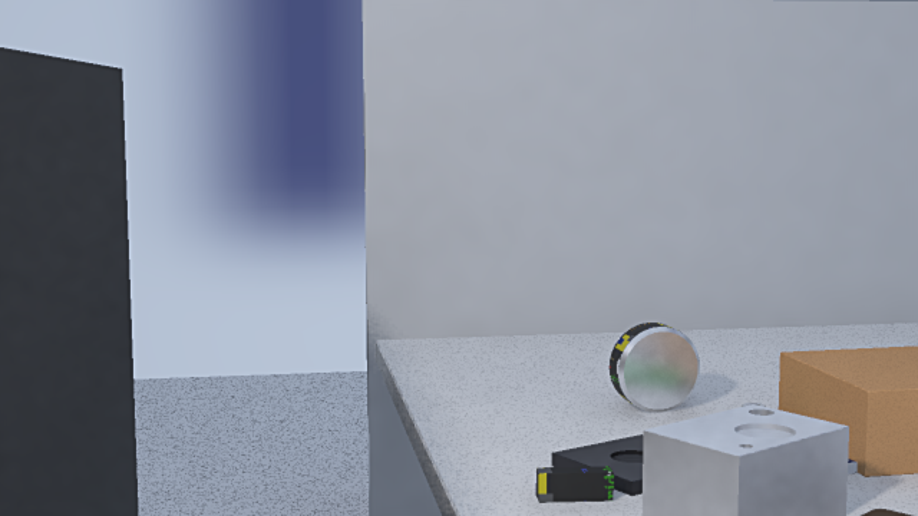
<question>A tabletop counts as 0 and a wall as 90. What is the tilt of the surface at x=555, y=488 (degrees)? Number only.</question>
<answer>90</answer>
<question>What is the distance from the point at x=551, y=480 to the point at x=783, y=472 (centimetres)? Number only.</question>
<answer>17.8</answer>
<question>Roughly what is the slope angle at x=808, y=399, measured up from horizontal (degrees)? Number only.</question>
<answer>90</answer>
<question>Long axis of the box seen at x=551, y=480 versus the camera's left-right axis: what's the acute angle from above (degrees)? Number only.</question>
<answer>4</answer>
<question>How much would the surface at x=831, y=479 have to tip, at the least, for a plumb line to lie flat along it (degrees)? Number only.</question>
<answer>0</answer>
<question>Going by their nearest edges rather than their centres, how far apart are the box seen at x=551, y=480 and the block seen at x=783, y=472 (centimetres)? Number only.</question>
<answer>4.4</answer>
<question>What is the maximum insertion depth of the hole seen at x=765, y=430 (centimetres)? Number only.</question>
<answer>0.4</answer>
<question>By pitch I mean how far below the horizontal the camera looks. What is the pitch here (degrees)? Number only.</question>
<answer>7</answer>
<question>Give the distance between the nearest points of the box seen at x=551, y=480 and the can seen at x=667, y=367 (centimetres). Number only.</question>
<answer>25.1</answer>
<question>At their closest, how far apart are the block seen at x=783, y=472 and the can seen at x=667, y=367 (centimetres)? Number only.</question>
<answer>24.0</answer>
